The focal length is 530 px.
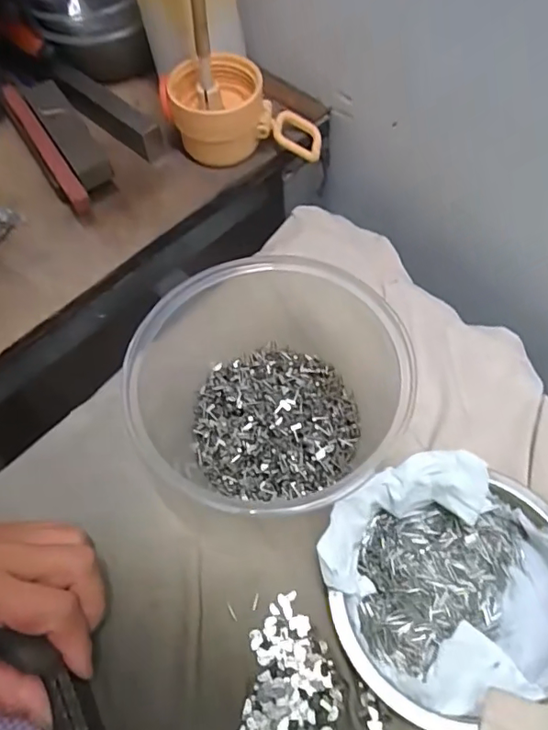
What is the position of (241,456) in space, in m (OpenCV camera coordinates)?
(-0.019, 0.054, 0.307)

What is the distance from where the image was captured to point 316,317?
335 millimetres

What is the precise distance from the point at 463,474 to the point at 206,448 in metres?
0.145

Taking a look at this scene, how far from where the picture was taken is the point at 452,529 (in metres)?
0.284

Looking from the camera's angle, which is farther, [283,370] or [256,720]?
[283,370]

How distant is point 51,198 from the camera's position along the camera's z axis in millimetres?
385

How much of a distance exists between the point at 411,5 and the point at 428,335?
202 millimetres

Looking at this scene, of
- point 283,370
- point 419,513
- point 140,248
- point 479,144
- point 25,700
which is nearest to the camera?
point 25,700

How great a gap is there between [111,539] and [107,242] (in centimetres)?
19.5

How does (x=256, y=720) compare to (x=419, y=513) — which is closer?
(x=256, y=720)

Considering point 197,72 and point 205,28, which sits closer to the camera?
point 205,28

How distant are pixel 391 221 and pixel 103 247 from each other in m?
0.332

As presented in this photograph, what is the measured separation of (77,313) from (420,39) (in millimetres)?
298

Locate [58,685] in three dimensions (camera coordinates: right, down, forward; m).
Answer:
(-0.103, 0.153, 0.245)

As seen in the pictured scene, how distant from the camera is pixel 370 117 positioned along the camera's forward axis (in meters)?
0.454

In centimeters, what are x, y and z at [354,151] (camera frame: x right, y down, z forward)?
(7.4, -19.6, 49.3)

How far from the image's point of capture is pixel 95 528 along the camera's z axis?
292 mm

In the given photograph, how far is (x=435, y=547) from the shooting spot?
28.2 cm

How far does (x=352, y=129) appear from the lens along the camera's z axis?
1.534ft

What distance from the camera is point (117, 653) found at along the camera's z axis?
0.872 ft

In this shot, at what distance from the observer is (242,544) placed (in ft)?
0.941

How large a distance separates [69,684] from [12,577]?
0.199ft

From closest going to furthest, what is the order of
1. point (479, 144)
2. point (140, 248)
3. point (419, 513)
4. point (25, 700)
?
point (25, 700)
point (419, 513)
point (140, 248)
point (479, 144)
